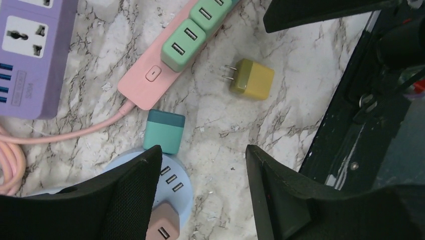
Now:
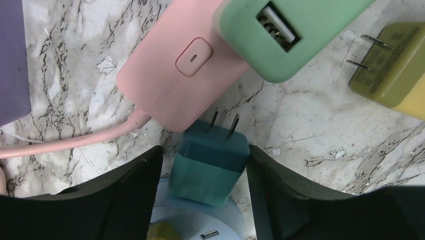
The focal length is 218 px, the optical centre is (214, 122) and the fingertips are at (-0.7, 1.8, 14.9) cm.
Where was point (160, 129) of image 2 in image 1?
[135, 121]
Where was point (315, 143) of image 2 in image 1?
[222, 122]
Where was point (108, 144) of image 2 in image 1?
[102, 133]
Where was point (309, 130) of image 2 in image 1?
[217, 115]
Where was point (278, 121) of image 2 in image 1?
[200, 111]
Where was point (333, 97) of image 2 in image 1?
[224, 96]
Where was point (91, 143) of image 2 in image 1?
[92, 132]
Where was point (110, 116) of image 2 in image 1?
[105, 114]
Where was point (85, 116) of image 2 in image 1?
[90, 116]
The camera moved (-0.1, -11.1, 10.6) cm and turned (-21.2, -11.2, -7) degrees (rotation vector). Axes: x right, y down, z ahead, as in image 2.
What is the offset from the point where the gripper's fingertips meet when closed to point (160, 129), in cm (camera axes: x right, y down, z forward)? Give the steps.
In image 1: (135, 121)
Lens distortion: small
Without the rotation = (135, 121) rotated by (21.2, 11.2, 7) degrees = (182, 31)
Parallax in y = 31 - 129 = -98 px
Pixels from centre = 31 - 122 = -91 px
Depth = (focal length · move down - pixels from centre · move ahead) / parallax = (218 · (-11.1) - (-91) · 10.6) / (-98) = (-2419.8 - (-964.6)) / (-98) = -1455.2 / (-98) = 14.8 cm
Right of the camera = (x - centre x) · depth / focal length = (160 - 214) · 14.8 / 218 = -3.7 cm
Down from the camera = (y - centre y) · depth / focal length = (129 - 122) · 14.8 / 218 = 0.5 cm
From the fingertips = (right, down, depth) - fingertips = (-3.7, 0.5, 14.8) - (-0.7, 1.8, 14.9) = (-3.0, -1.3, -0.1) cm
If I closed now, would that point be between the fingertips? maybe
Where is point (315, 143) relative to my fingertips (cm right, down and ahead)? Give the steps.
In image 1: (222, 122)
Lens distortion: small
Without the rotation = (222, 122) rotated by (21.2, 11.2, 7) degrees = (273, 40)
Parallax in y = 40 - 143 = -103 px
Pixels from centre = 40 - 122 = -82 px
Depth = (focal length · move down - pixels from centre · move ahead) / parallax = (218 · (-11.1) - (-82) · 10.6) / (-103) = (-2419.8 - (-869.2)) / (-103) = -1550.6 / (-103) = 15.1 cm
Right of the camera = (x - centre x) · depth / focal length = (315 - 214) · 15.1 / 218 = 7.0 cm
Down from the camera = (y - centre y) · depth / focal length = (143 - 122) · 15.1 / 218 = 1.5 cm
From the fingertips = (right, down, depth) - fingertips = (7.0, 1.5, 15.1) - (-0.7, 1.8, 14.9) = (7.7, -0.3, 0.2) cm
If I closed now, would that point be between the fingertips? no
